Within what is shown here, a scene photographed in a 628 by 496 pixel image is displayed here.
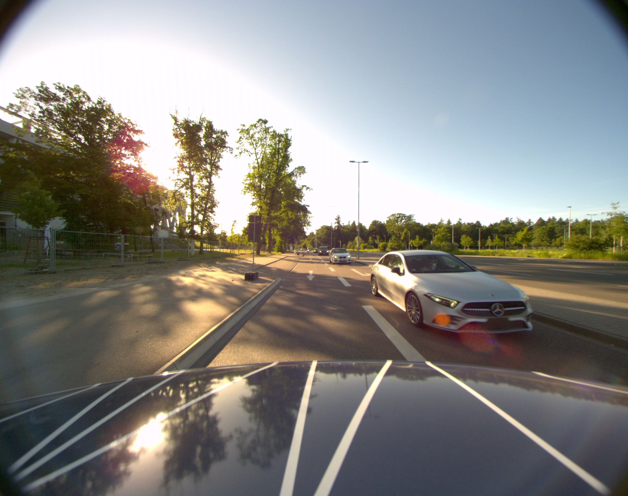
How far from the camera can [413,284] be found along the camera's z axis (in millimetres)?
4745

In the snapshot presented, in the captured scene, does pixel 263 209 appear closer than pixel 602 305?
No

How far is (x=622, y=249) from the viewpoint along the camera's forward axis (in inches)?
770

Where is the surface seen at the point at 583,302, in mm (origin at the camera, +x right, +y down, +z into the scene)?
(6664, 1295, 5471)

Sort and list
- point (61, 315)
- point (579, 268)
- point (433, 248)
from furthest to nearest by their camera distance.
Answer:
point (433, 248) → point (579, 268) → point (61, 315)

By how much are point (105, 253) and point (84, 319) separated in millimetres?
23102

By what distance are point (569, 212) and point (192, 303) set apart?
58.0m

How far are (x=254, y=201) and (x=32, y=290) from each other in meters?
32.9

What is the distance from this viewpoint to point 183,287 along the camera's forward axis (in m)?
8.45

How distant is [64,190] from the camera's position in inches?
904

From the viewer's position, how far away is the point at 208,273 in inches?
514

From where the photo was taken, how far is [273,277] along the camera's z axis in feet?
41.9

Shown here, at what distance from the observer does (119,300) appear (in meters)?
6.35

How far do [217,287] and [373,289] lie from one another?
234 inches

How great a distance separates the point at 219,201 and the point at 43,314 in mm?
29423

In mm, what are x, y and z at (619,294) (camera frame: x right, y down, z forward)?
(9468, 1373, 6866)

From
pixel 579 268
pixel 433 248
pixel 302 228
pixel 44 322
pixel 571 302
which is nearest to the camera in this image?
pixel 44 322

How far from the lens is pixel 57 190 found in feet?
69.3

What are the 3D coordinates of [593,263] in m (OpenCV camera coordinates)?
(20.83, 0.99, 16.52)

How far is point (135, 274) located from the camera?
37.8 ft

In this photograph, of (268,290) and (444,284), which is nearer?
(444,284)

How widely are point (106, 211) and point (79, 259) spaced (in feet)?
23.6

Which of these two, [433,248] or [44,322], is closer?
[44,322]
